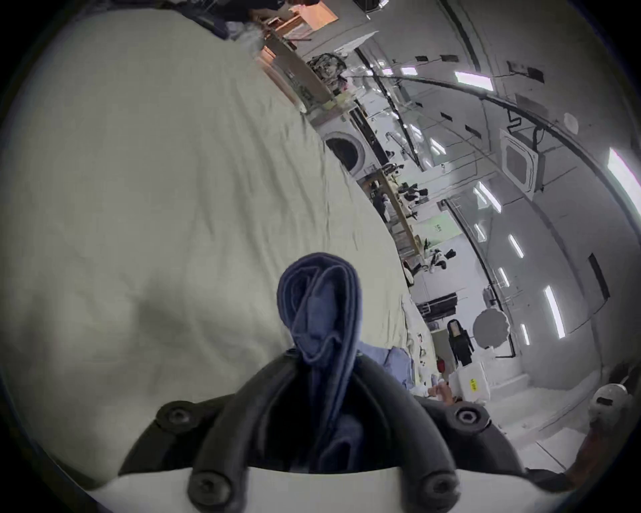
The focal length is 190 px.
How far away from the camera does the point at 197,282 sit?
158 mm

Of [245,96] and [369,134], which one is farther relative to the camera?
[369,134]

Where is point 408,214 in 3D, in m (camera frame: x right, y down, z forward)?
(2.288, -1.096, 4.532)

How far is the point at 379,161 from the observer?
4.790ft

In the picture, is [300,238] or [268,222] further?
[300,238]

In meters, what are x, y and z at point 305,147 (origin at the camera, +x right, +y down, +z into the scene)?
(-0.048, -0.353, 0.547)

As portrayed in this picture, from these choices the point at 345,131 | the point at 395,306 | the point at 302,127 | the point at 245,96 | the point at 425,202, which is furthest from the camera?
the point at 425,202

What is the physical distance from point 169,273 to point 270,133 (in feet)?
1.27

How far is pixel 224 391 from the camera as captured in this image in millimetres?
139

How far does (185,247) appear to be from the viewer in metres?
0.16

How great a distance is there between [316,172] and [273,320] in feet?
1.51

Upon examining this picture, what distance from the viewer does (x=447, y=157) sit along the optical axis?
5.77 metres

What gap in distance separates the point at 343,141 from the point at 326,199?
113.9 centimetres

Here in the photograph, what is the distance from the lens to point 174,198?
15.4 cm

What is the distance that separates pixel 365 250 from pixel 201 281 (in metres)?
0.57

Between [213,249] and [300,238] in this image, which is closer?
[213,249]

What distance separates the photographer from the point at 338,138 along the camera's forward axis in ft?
4.35

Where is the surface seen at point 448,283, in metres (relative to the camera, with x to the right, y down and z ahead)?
(3.782, 0.780, 4.788)

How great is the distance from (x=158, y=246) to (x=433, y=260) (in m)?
4.49

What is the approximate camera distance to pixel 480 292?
4814 millimetres

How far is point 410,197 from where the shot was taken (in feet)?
13.83

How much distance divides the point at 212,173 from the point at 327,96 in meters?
1.45

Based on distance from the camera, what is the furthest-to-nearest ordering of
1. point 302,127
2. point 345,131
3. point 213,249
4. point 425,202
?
1. point 425,202
2. point 345,131
3. point 302,127
4. point 213,249
